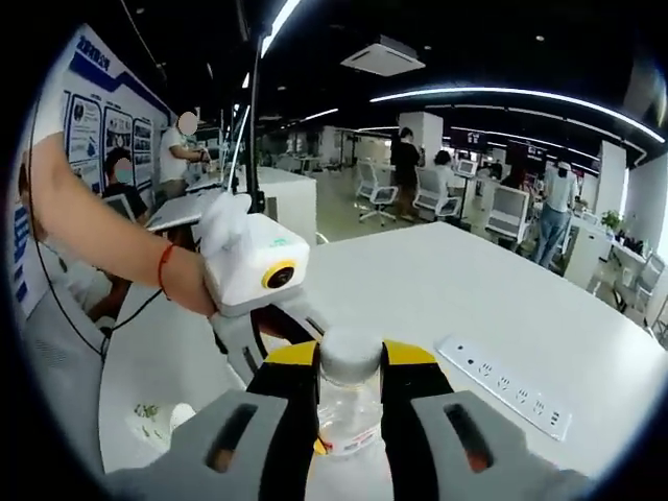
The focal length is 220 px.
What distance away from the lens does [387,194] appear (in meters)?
3.148

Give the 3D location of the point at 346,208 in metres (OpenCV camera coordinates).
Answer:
(-0.005, -0.601, 3.844)

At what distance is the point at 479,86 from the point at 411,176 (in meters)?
2.333

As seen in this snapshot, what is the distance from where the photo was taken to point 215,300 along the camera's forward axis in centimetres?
13.8

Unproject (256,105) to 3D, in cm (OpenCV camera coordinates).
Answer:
(-26.4, -40.1, 51.6)

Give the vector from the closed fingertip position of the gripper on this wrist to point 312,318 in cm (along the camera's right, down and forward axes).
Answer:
(-4.2, 1.3, 6.0)

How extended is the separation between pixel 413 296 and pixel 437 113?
6071 mm

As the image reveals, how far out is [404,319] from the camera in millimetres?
372

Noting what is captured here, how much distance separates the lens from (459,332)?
33.3cm

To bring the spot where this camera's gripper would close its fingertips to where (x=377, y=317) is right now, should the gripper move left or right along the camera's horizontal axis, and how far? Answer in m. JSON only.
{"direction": "right", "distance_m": 0.044}

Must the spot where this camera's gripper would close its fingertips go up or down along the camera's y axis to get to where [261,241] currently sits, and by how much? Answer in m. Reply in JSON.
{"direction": "up", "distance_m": 0.056}

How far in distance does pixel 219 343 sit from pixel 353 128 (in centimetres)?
574.4

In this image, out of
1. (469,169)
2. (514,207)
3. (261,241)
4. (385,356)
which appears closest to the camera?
(385,356)

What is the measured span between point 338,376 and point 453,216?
321.4cm

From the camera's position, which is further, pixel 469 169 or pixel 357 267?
pixel 469 169

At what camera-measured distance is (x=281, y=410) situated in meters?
0.048

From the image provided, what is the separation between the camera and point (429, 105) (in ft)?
15.445

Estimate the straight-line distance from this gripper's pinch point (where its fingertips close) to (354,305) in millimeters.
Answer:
287

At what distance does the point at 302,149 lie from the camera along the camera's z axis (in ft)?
16.412

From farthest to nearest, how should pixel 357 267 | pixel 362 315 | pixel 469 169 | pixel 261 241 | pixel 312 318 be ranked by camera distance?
pixel 469 169
pixel 357 267
pixel 362 315
pixel 312 318
pixel 261 241

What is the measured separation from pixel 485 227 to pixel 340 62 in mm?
3135

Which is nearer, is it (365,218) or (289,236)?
(289,236)

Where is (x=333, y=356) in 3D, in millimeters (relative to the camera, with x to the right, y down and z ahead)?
(-6, 54, 94)

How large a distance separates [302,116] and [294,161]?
1.177 m

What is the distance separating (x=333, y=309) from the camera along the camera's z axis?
393mm

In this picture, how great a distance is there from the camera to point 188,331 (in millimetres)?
289
